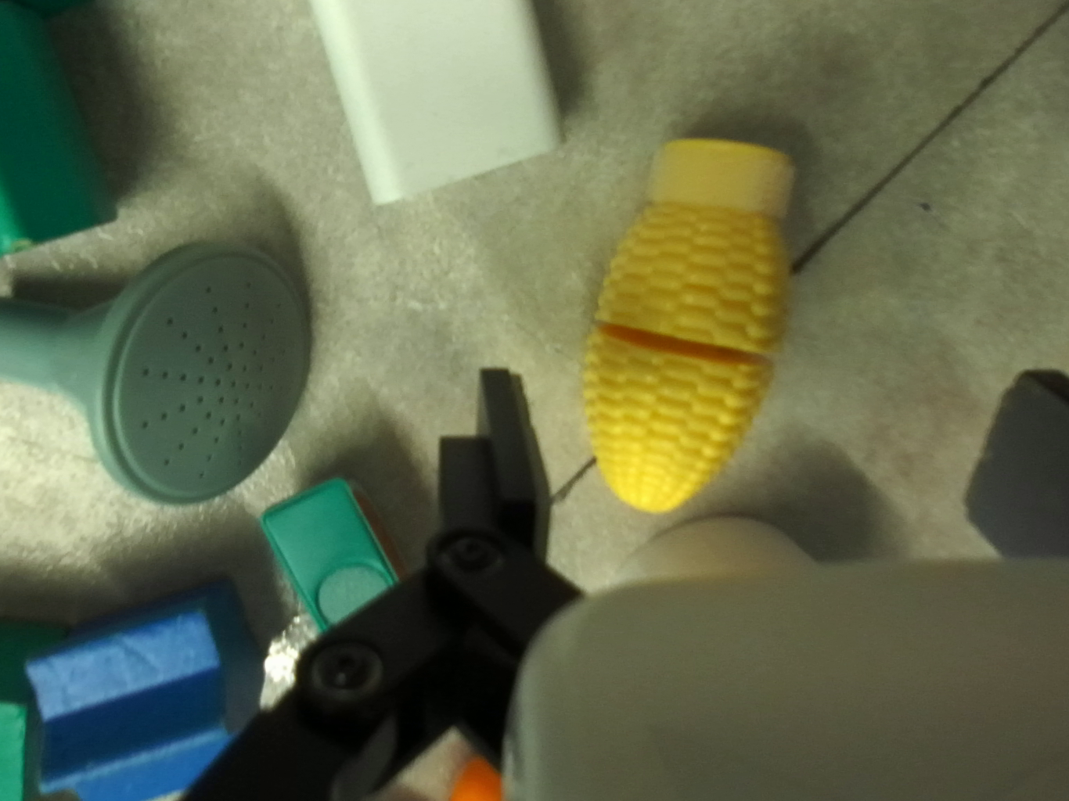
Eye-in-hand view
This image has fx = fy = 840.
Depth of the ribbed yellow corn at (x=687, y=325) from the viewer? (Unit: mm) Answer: That's 160 mm.
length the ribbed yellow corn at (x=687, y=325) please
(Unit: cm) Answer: Somewhere around 7.7 cm.
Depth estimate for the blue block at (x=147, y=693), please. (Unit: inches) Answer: That's 7.0 in.
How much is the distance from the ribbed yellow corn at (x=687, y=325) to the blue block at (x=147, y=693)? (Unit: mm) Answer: 135 mm or so.
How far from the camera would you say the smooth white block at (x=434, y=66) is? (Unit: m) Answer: Depth: 0.156 m.
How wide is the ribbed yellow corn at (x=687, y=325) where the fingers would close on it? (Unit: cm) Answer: It measures about 3.6 cm.
